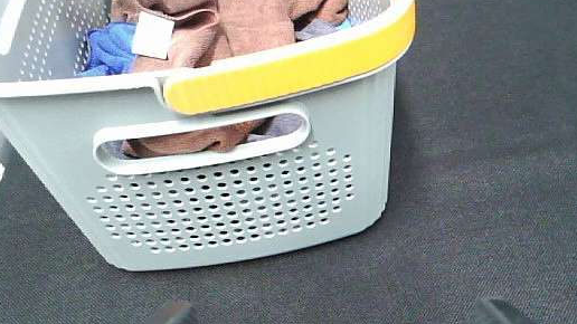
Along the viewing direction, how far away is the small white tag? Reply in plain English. I'd say 437 mm.
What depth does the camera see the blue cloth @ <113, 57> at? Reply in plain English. About 478 mm.
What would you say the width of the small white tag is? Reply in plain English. Around 27 mm, I'd say.
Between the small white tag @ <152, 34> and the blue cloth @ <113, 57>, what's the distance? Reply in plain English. It comes to 62 mm.
